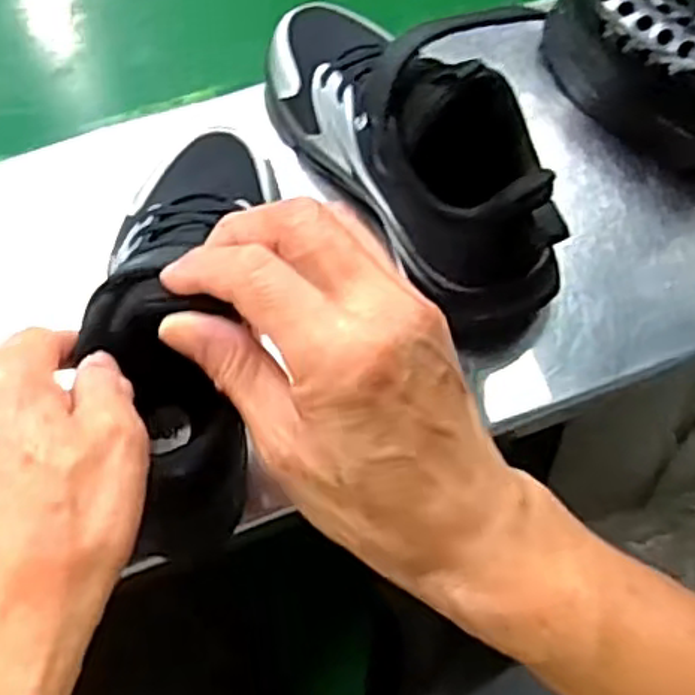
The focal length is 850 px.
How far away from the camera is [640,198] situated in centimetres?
47.3

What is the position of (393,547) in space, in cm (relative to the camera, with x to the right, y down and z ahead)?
(1.3, 6.2, 28.2)

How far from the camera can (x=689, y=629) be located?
0.962ft

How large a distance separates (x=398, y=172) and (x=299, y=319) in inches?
5.53

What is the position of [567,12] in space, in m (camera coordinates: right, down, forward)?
(0.121, -0.186, 0.472)

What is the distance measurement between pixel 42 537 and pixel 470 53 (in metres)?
0.40

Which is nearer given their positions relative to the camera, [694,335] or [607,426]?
[694,335]

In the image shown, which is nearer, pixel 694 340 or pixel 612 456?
pixel 694 340

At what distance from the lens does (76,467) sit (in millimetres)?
262

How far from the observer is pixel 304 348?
0.27 m

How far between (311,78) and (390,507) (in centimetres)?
24.2

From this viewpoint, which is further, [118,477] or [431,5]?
[431,5]

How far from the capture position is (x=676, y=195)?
0.47 meters

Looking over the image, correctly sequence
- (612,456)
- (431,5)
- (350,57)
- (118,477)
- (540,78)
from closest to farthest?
(118,477) → (350,57) → (540,78) → (431,5) → (612,456)

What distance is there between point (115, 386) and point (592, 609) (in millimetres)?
172

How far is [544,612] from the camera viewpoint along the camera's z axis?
283 mm

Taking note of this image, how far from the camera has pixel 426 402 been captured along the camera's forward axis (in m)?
0.28

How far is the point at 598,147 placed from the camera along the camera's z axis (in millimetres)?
483

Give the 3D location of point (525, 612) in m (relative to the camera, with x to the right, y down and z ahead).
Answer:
(0.053, 0.080, 0.283)

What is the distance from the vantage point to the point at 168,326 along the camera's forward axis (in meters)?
0.30

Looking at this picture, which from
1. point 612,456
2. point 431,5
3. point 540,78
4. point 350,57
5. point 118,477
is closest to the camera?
point 118,477

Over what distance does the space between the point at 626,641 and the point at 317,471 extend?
108 mm

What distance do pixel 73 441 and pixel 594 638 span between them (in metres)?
0.17
